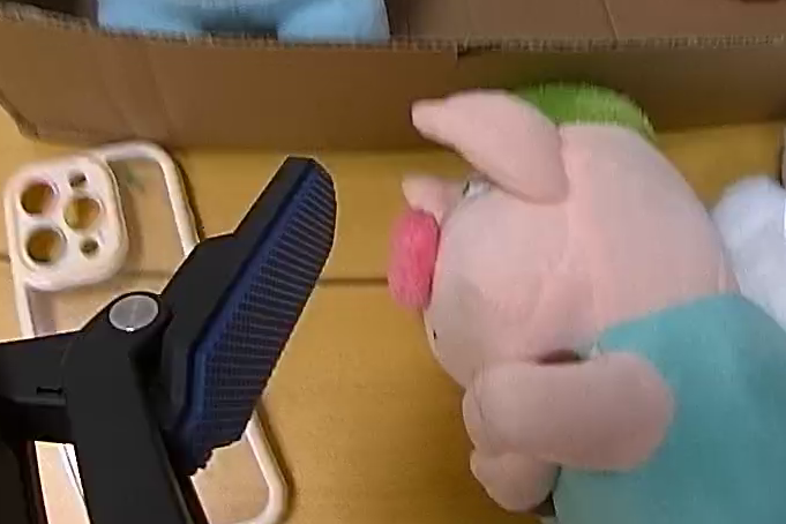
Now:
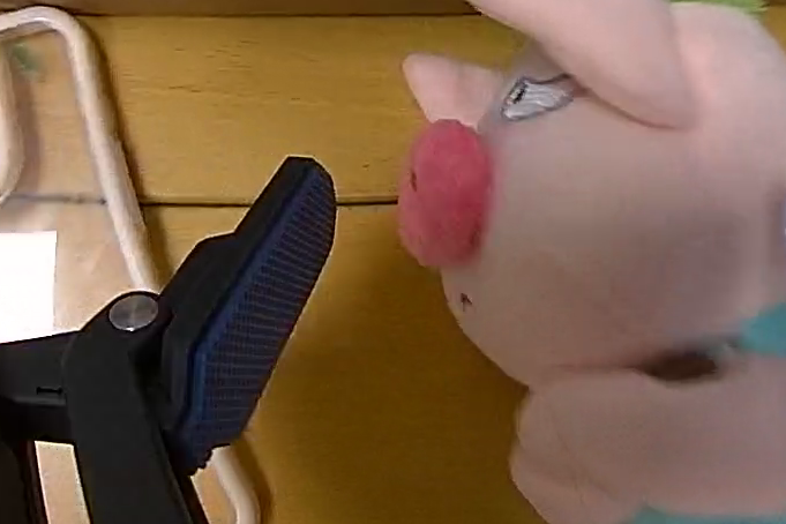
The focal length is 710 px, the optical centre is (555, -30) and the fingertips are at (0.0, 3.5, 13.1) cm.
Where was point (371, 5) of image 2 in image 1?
[375, 142]
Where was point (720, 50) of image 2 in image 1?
[594, 153]
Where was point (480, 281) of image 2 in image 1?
[437, 316]
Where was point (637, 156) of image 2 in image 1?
[537, 224]
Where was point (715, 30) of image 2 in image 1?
[593, 140]
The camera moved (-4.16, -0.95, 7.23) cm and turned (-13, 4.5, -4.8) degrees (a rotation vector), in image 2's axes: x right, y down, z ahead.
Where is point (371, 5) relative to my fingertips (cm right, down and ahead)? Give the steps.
In image 1: (375, 142)
Lens distortion: too large to triangulate
Depth ≈ 18.7 cm
Right of the camera ≈ -5.0 cm
Down from the camera ≈ 0.9 cm
From the fingertips = (right, down, depth) − fingertips = (-5.0, 0.9, 18.7) − (0.0, 3.5, 13.1) = (-5.0, -2.6, 5.6) cm
If I closed now, would that point be between the fingertips? no
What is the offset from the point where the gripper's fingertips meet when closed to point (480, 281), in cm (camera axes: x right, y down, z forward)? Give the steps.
In image 1: (437, 316)
Lens distortion: too large to triangulate
Depth ≈ 11.8 cm
Right of the camera ≈ -1.3 cm
Down from the camera ≈ 5.5 cm
From the fingertips = (right, down, depth) − fingertips = (-1.3, 5.5, 11.8) − (0.0, 3.5, 13.1) = (-1.3, 2.0, -1.3) cm
If I closed now, would that point be between the fingertips? maybe
